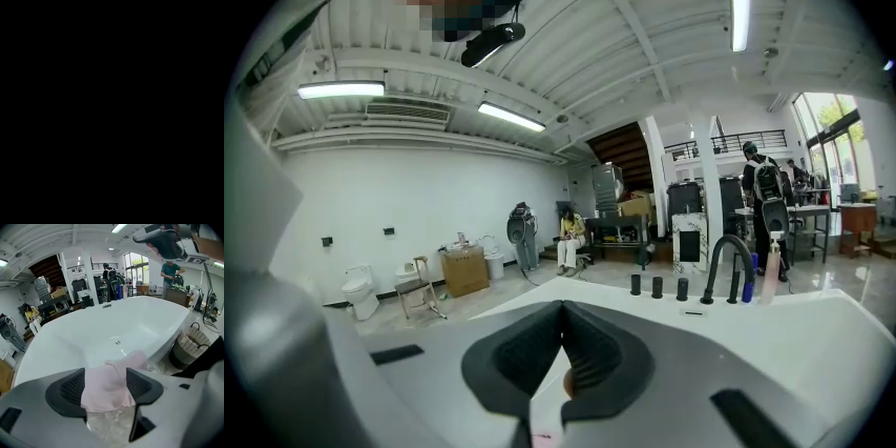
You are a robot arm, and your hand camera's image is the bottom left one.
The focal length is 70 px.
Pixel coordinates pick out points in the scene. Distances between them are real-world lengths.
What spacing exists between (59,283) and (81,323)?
4355 millimetres

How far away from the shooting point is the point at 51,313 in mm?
1966

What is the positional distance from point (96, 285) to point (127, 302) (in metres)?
2.64

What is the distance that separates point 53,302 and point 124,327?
241.6 cm

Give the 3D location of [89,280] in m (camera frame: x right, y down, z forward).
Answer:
(-0.860, -2.208, 2.058)

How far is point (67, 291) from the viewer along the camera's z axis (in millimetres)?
2319

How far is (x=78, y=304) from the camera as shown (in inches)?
99.46

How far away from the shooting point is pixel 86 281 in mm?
2415

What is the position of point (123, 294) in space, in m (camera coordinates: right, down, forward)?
(0.154, -0.547, 0.796)

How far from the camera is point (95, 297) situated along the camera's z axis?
8.376ft

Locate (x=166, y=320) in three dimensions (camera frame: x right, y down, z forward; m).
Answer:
(0.749, -0.204, 0.763)

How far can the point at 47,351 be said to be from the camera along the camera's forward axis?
39.0cm

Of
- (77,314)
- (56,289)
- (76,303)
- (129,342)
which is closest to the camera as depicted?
(77,314)

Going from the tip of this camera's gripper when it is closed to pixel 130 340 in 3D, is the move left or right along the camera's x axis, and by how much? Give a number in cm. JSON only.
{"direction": "right", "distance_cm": 25.4}

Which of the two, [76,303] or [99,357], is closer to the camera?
[99,357]

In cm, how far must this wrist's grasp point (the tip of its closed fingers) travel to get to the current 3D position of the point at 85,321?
68.8

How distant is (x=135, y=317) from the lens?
1.00m

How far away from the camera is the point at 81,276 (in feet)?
16.77

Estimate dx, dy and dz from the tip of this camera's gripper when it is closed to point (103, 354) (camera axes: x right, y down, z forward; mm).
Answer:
(-92, 171, 649)

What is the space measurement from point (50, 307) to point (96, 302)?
6.591 ft

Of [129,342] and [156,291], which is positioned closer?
[129,342]

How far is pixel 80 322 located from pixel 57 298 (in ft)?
6.74

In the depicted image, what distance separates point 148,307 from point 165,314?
0.914ft

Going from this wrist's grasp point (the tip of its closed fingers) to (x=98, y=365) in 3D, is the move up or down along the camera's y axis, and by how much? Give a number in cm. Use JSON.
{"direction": "down", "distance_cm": 26.8}

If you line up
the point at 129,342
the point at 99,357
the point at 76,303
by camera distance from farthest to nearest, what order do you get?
the point at 76,303 > the point at 129,342 > the point at 99,357

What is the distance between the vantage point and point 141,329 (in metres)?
1.03

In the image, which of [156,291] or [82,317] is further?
[156,291]
